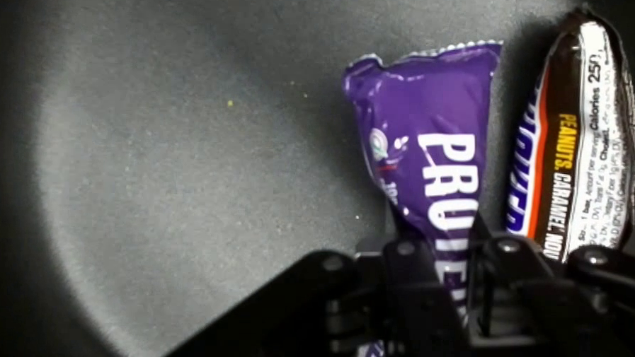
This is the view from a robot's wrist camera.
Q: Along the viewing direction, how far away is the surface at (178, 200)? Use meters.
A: 0.200 meters
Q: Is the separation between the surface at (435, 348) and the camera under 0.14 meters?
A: Yes
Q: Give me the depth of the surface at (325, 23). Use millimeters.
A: 185 millimeters
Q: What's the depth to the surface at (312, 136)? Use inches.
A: 7.6 inches
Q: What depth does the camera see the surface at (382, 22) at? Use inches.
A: 7.3 inches
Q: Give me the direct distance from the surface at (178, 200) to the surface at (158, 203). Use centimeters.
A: 0.8 centimeters
